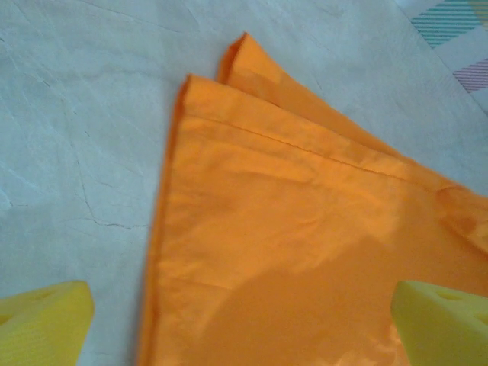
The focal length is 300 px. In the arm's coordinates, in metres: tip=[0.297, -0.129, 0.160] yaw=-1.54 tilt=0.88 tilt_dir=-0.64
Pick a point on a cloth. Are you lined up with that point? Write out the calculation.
Cloth: at (292, 219)
Spot straight below the gripper: (116, 268)
Gap right in the picture ≈ 0.154 m
Gap up in the picture ≈ 0.039 m
Picture right, in the arm's axes = (cos(yaw), sin(yaw)) = (cos(-1.54), sin(-1.54)) = (0.031, -1.000)
Picture up, in the arm's axes = (-sin(yaw), cos(yaw)) = (1.000, 0.031)
Move = gap right × picture right + gap up × picture up = 0.154 × (0.031, -1.000) + 0.039 × (1.000, 0.031) = (0.044, -0.153) m
Goal = tip + move = (0.297, -0.129) + (0.044, -0.153) = (0.341, -0.282) m
Length of the move = √(0.044² + (-0.153)²) = 0.159 m
Lined up (within 0.02 m)? 0.159 ≥ 0.02, so no
